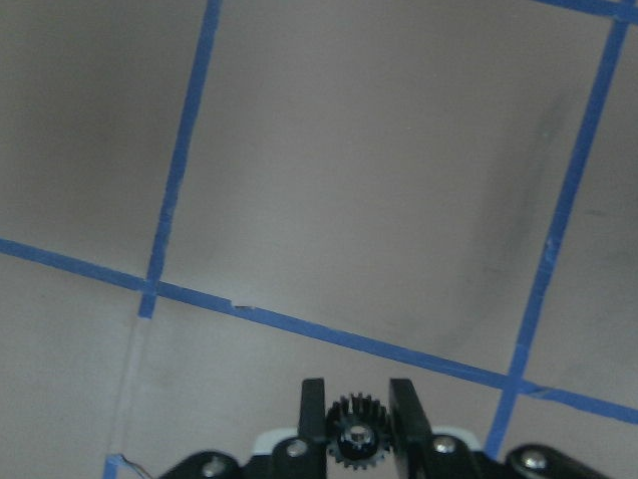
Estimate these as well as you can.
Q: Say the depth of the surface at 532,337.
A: 11.8 inches
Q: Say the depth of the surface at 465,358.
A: 11.9 inches
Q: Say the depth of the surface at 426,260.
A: 11.8 inches
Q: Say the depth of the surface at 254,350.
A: 12.3 inches
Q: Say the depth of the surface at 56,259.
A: 12.5 inches
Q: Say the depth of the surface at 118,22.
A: 11.8 inches
